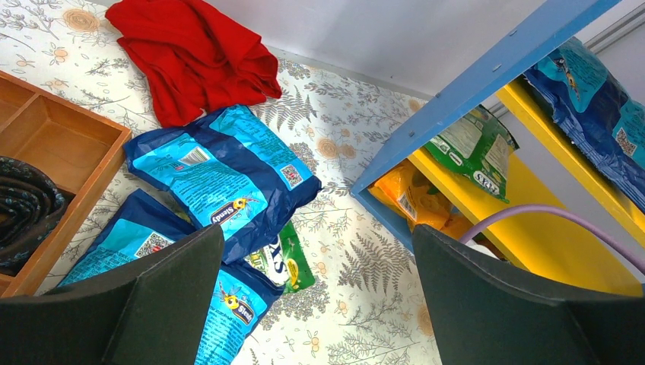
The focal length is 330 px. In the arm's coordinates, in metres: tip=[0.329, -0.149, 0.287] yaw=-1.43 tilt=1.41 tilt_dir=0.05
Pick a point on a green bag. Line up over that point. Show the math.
Green bag: pixel (473, 147)
Going straight down, the gripper lands at: (203, 310)
Gap right in the picture: about 0.291 m
Gap up in the picture: about 0.211 m
Picture right, in the arm's axes = (cos(yaw), sin(yaw)) = (cos(-1.43), sin(-1.43)) = (0.140, -0.990)
Picture up, in the arm's axes = (-sin(yaw), cos(yaw)) = (0.990, 0.140)
Move = gap right * picture right + gap up * picture up = 0.291 * (0.140, -0.990) + 0.211 * (0.990, 0.140) = (0.250, -0.259) m
New position = tip + move = (0.329, -0.149) + (0.250, -0.259) = (0.579, -0.408) m
Length of the move = sqrt(0.250^2 + (-0.259)^2) = 0.360 m
Lined up before moving (within 0.02 m)? 0.360 >= 0.02, so no
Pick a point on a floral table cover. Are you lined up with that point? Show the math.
Floral table cover: pixel (354, 321)
Going straight down, the gripper lands at: (203, 310)
Gap right in the picture: about 0.198 m
Gap up in the picture: about 0.001 m
Picture right, in the arm's axes = (cos(yaw), sin(yaw)) = (cos(-1.43), sin(-1.43)) = (0.140, -0.990)
Picture up, in the arm's axes = (-sin(yaw), cos(yaw)) = (0.990, 0.140)
Move = gap right * picture right + gap up * picture up = 0.198 * (0.140, -0.990) + 0.001 * (0.990, 0.140) = (0.029, -0.196) m
New position = tip + move = (0.329, -0.149) + (0.029, -0.196) = (0.358, -0.345) m
Length of the move = sqrt(0.029^2 + (-0.196)^2) = 0.198 m
Lined up (within 0.02 m)? 0.198 >= 0.02, so no
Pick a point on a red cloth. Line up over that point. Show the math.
Red cloth: pixel (207, 64)
Going straight down, the gripper lands at: (203, 310)
Gap right in the picture: about -0.060 m
Gap up in the picture: about 0.310 m
Picture right, in the arm's axes = (cos(yaw), sin(yaw)) = (cos(-1.43), sin(-1.43)) = (0.140, -0.990)
Picture up, in the arm's axes = (-sin(yaw), cos(yaw)) = (0.990, 0.140)
Move = gap right * picture right + gap up * picture up = -0.060 * (0.140, -0.990) + 0.310 * (0.990, 0.140) = (0.298, 0.103) m
New position = tip + move = (0.329, -0.149) + (0.298, 0.103) = (0.627, -0.046) m
Length of the move = sqrt(0.298^2 + 0.103^2) = 0.315 m
Lined up before moving (within 0.02 m)? 0.315 >= 0.02, so no
